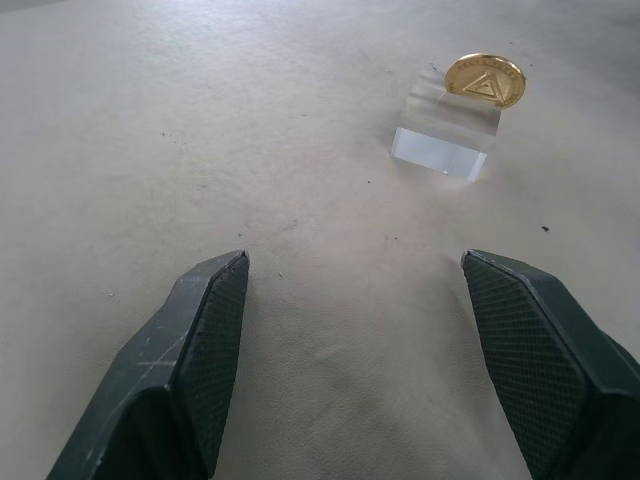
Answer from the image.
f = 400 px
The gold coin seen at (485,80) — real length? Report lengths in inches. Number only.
1.0
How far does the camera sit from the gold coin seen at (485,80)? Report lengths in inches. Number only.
4.9
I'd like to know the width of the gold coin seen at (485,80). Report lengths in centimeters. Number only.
1.4
